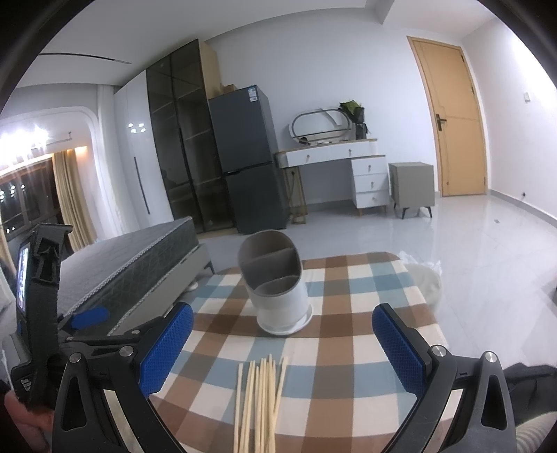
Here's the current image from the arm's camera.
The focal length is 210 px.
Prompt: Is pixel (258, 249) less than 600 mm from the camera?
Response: yes

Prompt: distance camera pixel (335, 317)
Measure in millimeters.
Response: 404 mm

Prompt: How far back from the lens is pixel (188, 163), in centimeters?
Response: 199 cm

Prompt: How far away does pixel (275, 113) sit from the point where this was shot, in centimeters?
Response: 206 cm

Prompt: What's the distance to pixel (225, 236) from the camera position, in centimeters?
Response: 217 cm

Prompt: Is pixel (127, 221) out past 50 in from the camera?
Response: yes

